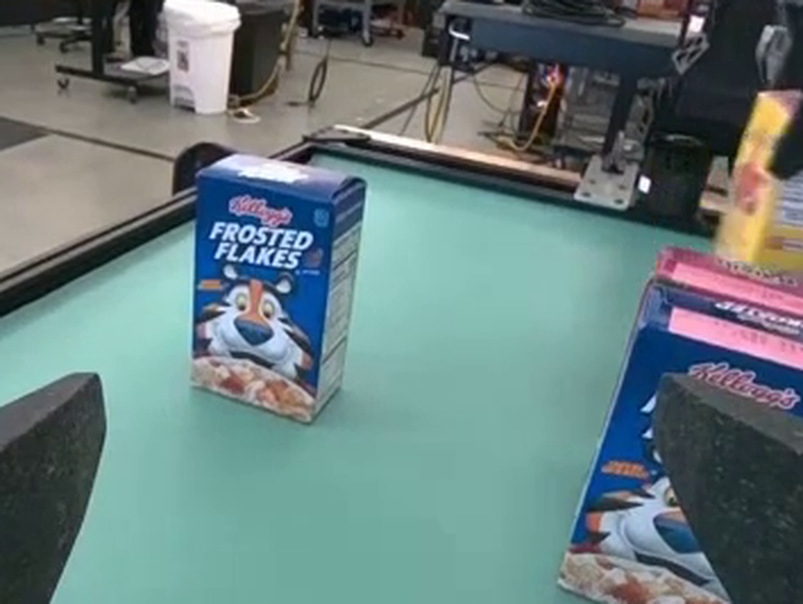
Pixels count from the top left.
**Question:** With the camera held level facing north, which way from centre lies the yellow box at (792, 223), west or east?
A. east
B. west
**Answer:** A

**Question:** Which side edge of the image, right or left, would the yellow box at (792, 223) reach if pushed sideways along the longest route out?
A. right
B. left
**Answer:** B

